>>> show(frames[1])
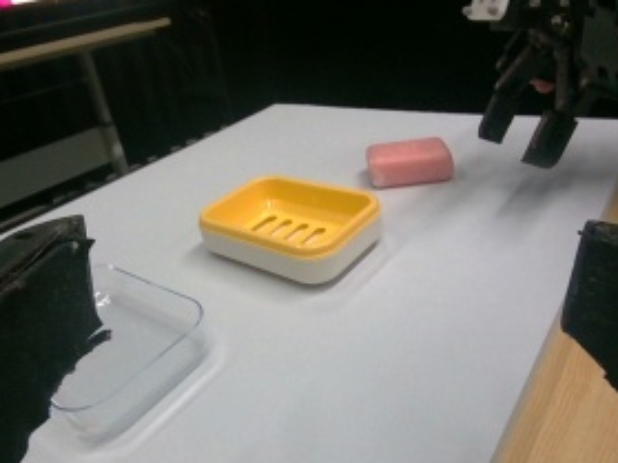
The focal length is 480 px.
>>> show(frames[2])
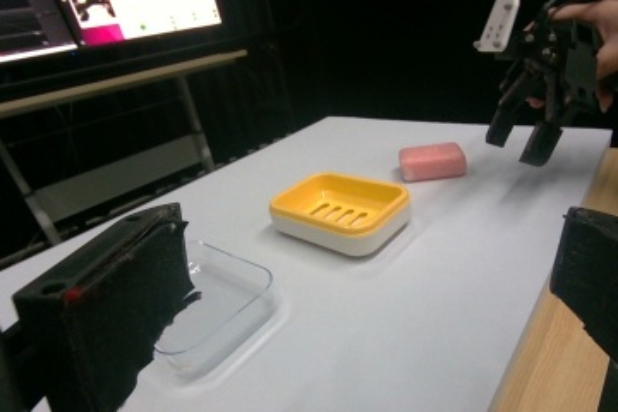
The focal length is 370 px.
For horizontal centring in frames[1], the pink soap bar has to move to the left.
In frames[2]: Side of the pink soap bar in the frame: right.
